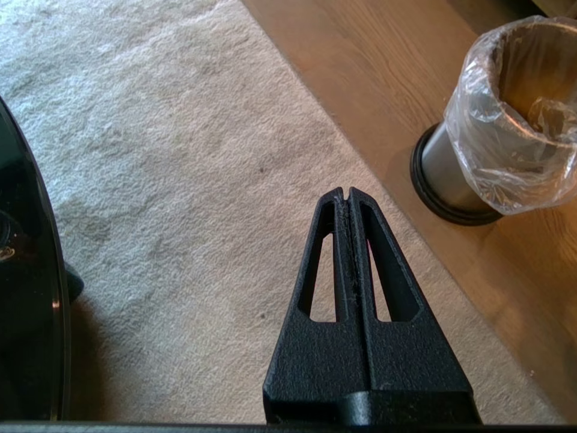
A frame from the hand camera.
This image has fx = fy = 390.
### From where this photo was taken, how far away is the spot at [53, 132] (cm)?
84

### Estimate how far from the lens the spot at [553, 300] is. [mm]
713

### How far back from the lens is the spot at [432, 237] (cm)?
76

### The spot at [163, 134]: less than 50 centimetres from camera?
No

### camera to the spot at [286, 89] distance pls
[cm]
87

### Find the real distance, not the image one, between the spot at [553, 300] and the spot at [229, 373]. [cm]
62

